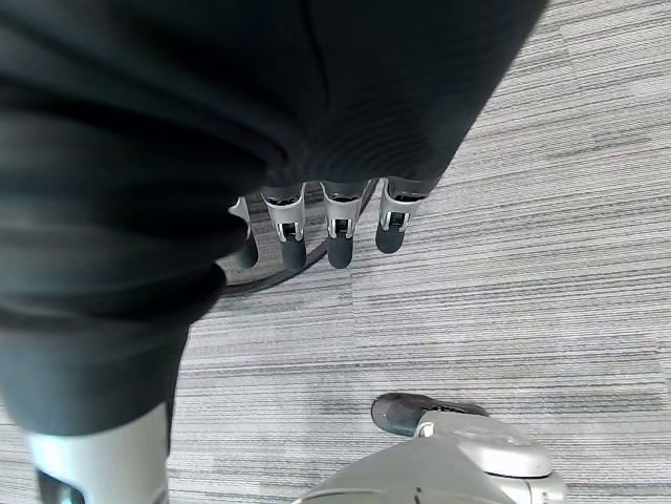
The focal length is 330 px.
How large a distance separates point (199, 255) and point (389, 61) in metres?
0.05

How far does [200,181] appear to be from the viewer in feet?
0.19

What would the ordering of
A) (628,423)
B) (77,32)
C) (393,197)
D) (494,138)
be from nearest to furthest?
(77,32) < (393,197) < (628,423) < (494,138)

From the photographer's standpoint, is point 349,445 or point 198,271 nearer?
point 198,271

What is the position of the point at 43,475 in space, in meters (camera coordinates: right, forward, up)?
(-0.062, 0.073, -0.046)

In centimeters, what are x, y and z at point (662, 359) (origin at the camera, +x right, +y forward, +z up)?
(51.8, 49.5, -13.8)

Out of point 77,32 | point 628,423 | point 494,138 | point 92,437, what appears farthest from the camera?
point 494,138

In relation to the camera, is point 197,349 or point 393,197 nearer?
point 393,197

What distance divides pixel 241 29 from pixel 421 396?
1.941 ft

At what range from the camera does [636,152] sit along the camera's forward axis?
1.787 feet

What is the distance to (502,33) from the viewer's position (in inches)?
2.25

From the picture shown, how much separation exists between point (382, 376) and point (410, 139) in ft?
1.78

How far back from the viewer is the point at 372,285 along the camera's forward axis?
60.9 centimetres

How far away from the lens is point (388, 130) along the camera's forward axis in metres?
0.08

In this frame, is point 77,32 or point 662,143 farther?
point 662,143

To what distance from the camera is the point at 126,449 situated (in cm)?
6.9

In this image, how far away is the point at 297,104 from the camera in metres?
0.06

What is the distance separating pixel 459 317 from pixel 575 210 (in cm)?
26.0

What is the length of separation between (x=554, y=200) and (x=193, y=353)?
725mm

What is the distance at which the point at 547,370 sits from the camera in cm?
52.7

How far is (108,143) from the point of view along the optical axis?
0.05 meters

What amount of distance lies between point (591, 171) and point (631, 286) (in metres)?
0.20

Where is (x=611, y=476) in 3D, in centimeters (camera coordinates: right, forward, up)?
(43.7, 48.8, -31.1)
